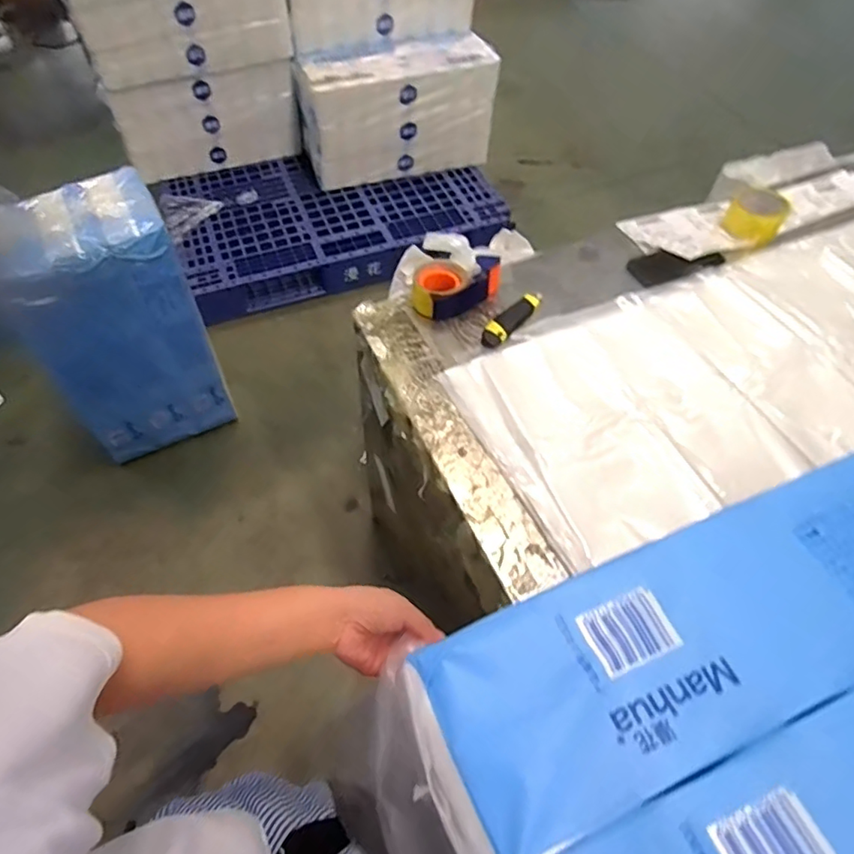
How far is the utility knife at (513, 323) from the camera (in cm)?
94.9
